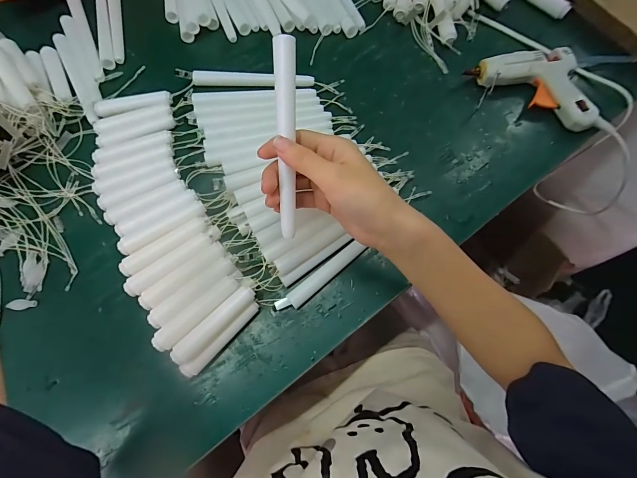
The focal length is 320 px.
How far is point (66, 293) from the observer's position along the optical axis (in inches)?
13.38

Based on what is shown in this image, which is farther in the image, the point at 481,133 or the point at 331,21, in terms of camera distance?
the point at 331,21

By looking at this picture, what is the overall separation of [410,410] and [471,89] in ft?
1.27

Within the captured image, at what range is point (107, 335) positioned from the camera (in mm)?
328

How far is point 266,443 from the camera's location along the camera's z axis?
1.293 feet

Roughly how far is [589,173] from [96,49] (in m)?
0.90

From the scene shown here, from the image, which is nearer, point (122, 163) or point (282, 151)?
point (282, 151)

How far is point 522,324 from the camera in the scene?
271mm

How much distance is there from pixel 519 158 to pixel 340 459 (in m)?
0.36

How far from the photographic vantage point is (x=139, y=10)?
1.470 feet

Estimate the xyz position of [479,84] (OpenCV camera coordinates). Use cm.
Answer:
(19.5, -18.8, 39.2)

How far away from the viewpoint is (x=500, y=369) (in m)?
0.28

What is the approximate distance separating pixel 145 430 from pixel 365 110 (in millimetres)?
416

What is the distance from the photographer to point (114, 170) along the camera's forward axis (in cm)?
36.6

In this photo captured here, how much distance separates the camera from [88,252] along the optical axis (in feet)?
1.16

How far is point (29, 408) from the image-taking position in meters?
0.31

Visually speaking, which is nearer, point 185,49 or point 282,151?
point 282,151

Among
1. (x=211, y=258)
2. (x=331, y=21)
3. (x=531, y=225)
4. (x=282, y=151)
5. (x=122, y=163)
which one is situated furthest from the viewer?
(x=531, y=225)

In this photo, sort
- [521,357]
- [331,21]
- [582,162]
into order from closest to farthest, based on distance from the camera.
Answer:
[521,357]
[331,21]
[582,162]

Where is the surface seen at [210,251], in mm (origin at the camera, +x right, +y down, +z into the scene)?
(-107, 12, 318)

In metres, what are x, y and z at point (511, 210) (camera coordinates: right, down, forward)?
(0.560, -0.083, 0.936)

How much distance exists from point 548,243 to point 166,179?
2.971 ft

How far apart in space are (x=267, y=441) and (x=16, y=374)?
0.906ft
